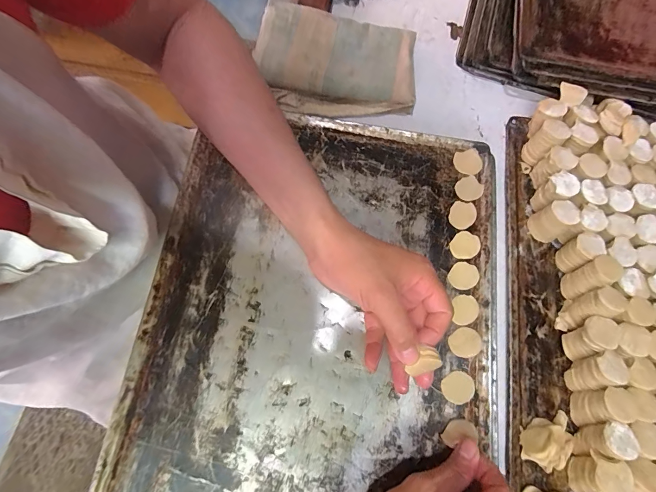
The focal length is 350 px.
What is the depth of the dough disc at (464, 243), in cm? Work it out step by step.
Opposite edges: (448, 245), (481, 245)
Real size ≈ 3.5 cm
Apparent size = 481 − 448 = 33 px
Depth = focal length × real size ÷ apparent size = 350 × 3.5 ÷ 33 = 37.1 cm
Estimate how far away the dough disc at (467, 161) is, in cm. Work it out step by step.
Opposite edges: (452, 162), (482, 162)
Real size ≈ 3.5 cm
Apparent size = 482 − 452 = 30 px
Depth = focal length × real size ÷ apparent size = 350 × 3.5 ÷ 30 = 40.8 cm
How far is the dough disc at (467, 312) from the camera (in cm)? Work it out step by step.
Opposite edges: (465, 294), (465, 326)
Real size ≈ 3.3 cm
Apparent size = 326 − 294 = 32 px
Depth = focal length × real size ÷ apparent size = 350 × 3.3 ÷ 32 = 36.1 cm
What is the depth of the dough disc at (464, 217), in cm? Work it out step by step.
Opposite edges: (461, 201), (461, 230)
Real size ≈ 3.3 cm
Apparent size = 230 − 201 = 29 px
Depth = focal length × real size ÷ apparent size = 350 × 3.3 ÷ 29 = 39.8 cm
